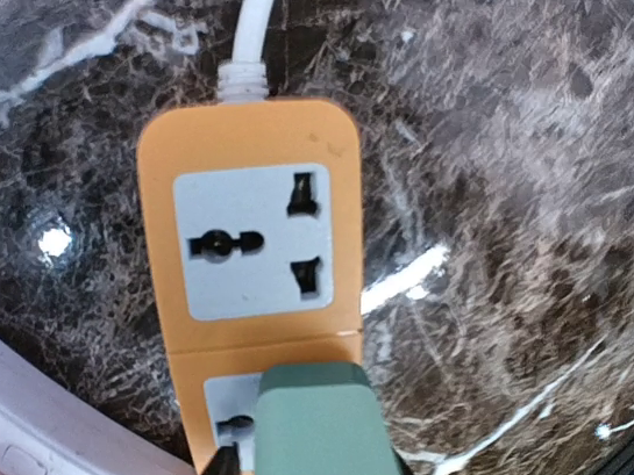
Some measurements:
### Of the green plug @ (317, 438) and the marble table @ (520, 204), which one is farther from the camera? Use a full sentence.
Of the marble table @ (520, 204) and the green plug @ (317, 438), the one with the larger depth is the marble table.

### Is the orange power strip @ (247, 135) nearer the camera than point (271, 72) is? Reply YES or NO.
YES

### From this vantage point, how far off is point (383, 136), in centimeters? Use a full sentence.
Seen from the camera, point (383, 136) lies at a depth of 11.9 cm.

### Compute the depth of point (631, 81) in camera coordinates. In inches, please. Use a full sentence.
In this image, the depth of point (631, 81) is roughly 5.3 in.

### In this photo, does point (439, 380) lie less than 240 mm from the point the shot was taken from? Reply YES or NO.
YES

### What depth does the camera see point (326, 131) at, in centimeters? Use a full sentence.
Point (326, 131) has a depth from the camera of 8.3 cm.

